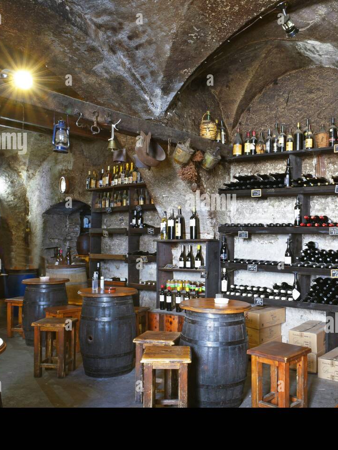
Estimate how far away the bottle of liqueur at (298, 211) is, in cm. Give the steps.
Opposite edges: (298, 196), (297, 226)
Real size ≈ 36.5 cm
Apparent size = √((298 − 297)² + (226 − 196)²) = 30 px
Focal length ≈ 400 px
Depth = focal length × real size ÷ apparent size = 400 × 36.5 ÷ 30 = 486.7 cm
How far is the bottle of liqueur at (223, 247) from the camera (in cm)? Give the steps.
Opposite edges: (223, 235), (223, 262)
Real size ≈ 36.7 cm
Apparent size = 262 − 235 = 27 px
Depth = focal length × real size ÷ apparent size = 400 × 36.7 ÷ 27 = 543.7 cm
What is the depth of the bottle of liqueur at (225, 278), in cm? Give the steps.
Opposite edges: (224, 267), (224, 292)
Real size ≈ 32.8 cm
Apparent size = 292 − 267 = 25 px
Depth = focal length × real size ÷ apparent size = 400 × 32.8 ÷ 25 = 524.8 cm
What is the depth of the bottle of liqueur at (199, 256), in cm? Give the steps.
Opposite edges: (199, 245), (199, 268)
Real size ≈ 32.8 cm
Apparent size = 268 − 245 = 23 px
Depth = focal length × real size ÷ apparent size = 400 × 32.8 ÷ 23 = 570.4 cm
